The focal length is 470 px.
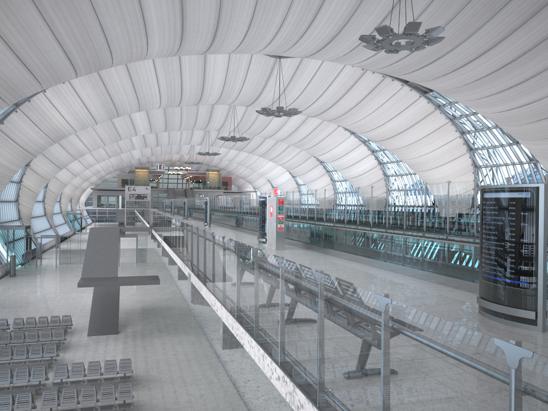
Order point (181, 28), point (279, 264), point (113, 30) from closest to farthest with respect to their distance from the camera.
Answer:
point (279, 264), point (113, 30), point (181, 28)

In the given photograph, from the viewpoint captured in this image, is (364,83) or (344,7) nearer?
(344,7)

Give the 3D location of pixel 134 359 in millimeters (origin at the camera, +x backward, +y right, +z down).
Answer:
(-19734, -5797, 6420)

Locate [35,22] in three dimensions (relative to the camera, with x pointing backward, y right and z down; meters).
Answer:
(-21.89, -11.02, -8.45)

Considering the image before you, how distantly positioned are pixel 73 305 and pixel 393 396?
30646 mm

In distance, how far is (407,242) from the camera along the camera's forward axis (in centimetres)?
1087

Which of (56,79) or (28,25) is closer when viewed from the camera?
(28,25)

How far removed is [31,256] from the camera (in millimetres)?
45869

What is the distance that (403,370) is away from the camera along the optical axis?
2.55 m

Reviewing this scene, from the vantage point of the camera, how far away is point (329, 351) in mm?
3474

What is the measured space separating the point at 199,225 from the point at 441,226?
930 inches

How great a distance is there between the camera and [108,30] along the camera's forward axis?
24337mm

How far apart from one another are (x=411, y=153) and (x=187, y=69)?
88.2ft

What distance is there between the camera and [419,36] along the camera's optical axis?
21.6 metres

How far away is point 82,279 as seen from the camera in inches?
875

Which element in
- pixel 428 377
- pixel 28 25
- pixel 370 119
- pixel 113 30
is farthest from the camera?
pixel 370 119

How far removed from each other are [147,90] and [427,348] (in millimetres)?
42740

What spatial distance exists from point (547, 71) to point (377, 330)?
3470 centimetres

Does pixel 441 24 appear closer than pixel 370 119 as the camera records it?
Yes

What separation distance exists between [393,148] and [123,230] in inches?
1393

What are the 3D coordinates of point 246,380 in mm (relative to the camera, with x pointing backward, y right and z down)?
(-17878, -1018, 6582)

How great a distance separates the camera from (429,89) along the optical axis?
44652mm

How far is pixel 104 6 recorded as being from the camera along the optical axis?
22.8 meters
